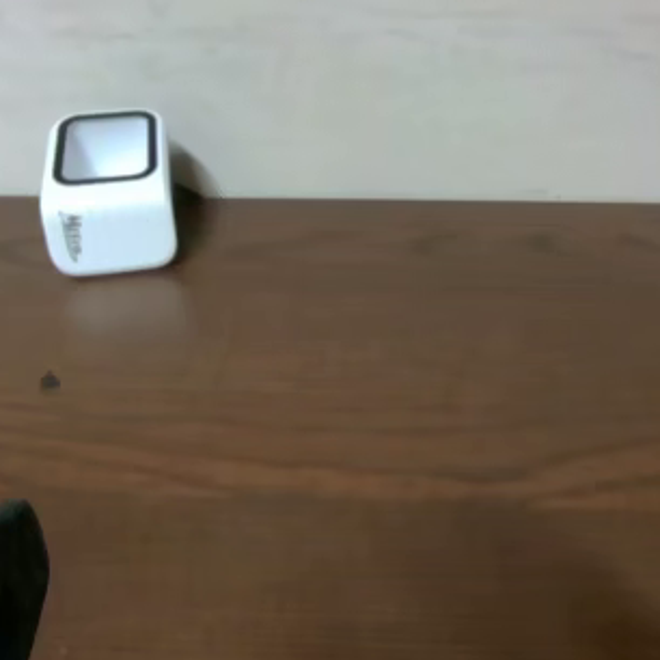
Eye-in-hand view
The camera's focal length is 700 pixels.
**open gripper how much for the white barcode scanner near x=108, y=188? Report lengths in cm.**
roughly 8.6 centimetres

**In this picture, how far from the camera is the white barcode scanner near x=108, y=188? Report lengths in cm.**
roughly 47.0 centimetres

